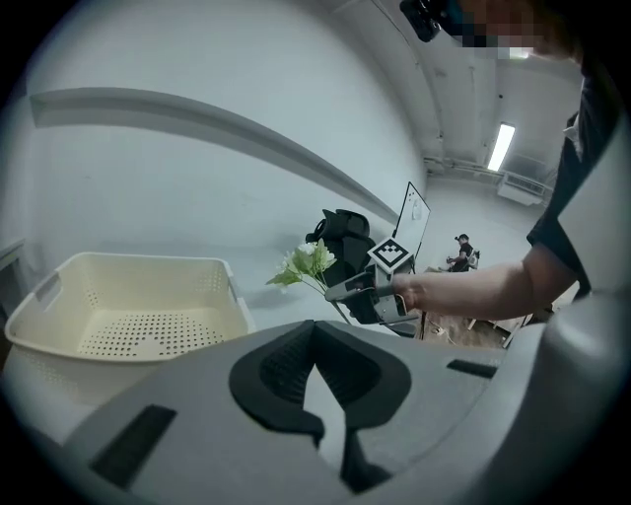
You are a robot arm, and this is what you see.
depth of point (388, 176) about 177.2 centimeters
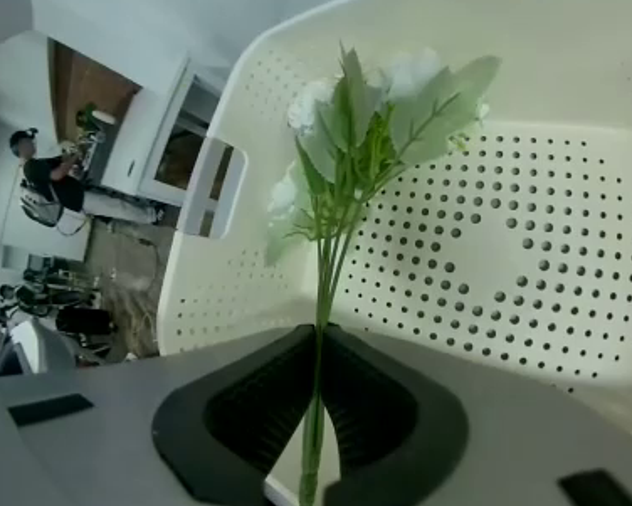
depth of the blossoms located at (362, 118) about 11.6 centimeters
